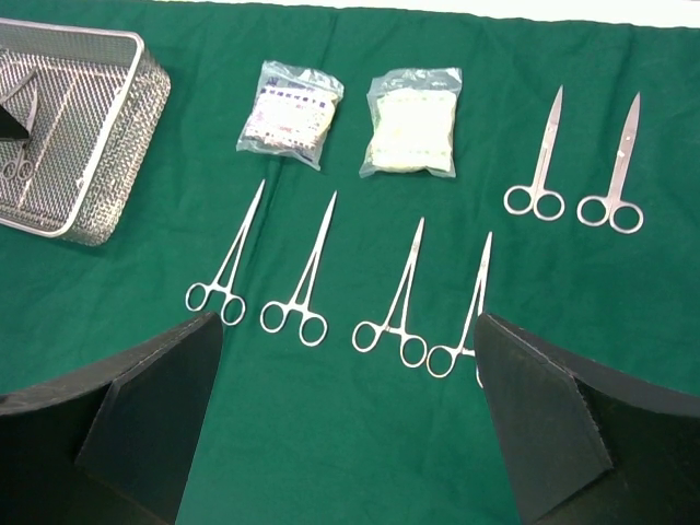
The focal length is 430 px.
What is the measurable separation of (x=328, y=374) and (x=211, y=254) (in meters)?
0.184

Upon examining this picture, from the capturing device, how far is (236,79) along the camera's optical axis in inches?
20.23

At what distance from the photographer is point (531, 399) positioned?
0.100m

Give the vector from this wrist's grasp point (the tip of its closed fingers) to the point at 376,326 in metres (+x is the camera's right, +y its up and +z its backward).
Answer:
(0.030, -0.042, -0.255)

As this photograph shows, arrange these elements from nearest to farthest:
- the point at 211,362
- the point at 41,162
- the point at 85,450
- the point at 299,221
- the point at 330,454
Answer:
1. the point at 85,450
2. the point at 211,362
3. the point at 330,454
4. the point at 299,221
5. the point at 41,162

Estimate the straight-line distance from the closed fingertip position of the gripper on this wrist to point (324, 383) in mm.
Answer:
274

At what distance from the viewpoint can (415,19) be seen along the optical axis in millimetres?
470

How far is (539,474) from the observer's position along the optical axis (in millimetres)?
96

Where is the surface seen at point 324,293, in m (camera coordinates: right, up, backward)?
(-0.023, -0.032, -0.425)

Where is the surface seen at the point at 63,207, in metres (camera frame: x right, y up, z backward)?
(-0.358, 0.068, -0.537)

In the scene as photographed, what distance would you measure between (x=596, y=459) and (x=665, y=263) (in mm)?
360

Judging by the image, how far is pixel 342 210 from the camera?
0.440 m

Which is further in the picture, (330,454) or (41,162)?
(41,162)

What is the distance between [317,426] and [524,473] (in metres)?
0.318

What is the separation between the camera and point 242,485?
403 millimetres

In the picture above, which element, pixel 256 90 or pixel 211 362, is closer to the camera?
pixel 211 362

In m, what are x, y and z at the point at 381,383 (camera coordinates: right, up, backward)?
(0.030, -0.111, -0.392)

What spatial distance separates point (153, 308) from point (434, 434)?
32.1cm

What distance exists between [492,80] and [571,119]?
0.086 metres

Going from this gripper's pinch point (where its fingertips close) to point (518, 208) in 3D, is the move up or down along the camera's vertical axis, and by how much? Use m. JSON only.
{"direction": "up", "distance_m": 0.067}

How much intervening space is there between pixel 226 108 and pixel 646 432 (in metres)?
0.526

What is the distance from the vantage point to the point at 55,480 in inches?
2.65

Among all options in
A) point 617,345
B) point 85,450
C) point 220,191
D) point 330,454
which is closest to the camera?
point 85,450

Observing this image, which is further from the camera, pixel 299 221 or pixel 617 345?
pixel 299 221

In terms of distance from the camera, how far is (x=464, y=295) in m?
0.391

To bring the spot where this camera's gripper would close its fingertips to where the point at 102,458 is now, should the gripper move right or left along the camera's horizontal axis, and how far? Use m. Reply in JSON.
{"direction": "left", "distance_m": 0.043}

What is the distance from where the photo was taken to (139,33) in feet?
1.886
